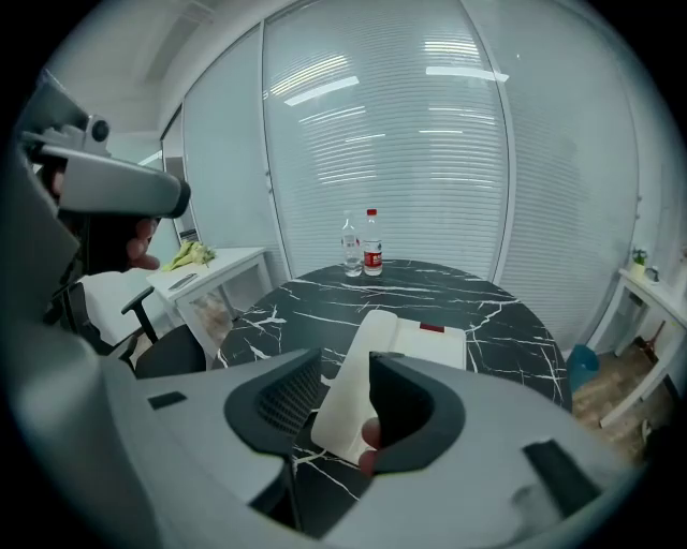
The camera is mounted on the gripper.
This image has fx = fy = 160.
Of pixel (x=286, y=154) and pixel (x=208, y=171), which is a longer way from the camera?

pixel (x=208, y=171)

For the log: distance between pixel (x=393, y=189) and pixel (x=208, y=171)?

131.2 centimeters

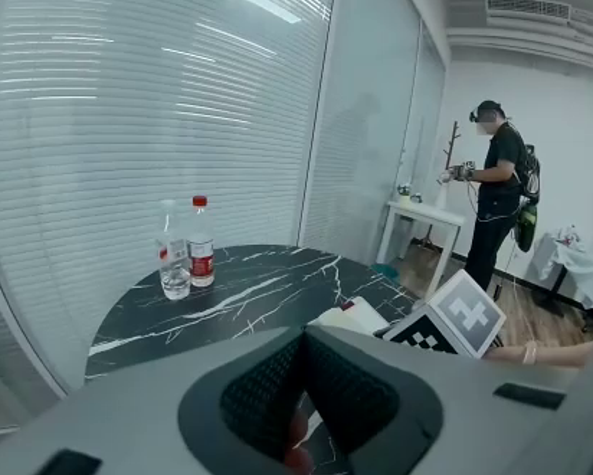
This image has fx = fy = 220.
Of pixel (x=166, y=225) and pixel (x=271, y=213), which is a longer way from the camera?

pixel (x=271, y=213)

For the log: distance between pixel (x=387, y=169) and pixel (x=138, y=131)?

149.8 centimeters

